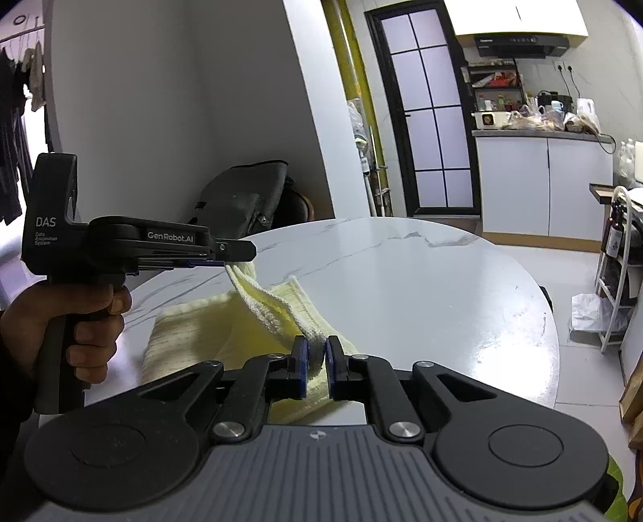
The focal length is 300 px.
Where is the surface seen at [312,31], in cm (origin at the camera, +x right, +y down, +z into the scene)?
(-2.3, -83.3, 78.7)

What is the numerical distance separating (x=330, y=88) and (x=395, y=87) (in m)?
1.652

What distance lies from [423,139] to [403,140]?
180 millimetres

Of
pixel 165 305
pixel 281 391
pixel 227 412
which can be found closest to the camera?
pixel 227 412

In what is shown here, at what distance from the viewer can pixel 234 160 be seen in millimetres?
1083

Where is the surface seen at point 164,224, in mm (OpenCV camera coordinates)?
(-98, -30, 170)

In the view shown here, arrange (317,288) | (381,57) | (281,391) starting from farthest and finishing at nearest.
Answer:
(381,57), (317,288), (281,391)

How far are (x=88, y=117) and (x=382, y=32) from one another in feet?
7.840

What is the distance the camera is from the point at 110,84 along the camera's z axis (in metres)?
0.677

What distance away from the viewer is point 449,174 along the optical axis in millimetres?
2280

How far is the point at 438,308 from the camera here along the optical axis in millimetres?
241

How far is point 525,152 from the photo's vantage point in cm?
140.6

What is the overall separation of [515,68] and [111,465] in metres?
2.517

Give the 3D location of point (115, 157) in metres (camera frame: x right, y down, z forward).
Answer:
(-0.675, -0.379, 0.767)

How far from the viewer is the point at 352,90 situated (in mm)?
2139

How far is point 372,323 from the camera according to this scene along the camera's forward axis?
0.795 ft

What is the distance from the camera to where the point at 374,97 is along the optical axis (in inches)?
88.39

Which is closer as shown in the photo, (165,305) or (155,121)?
(165,305)

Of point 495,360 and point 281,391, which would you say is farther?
point 495,360

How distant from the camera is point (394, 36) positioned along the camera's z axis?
1.887m

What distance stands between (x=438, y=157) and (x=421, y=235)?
2.263m

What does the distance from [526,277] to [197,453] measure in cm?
30.4
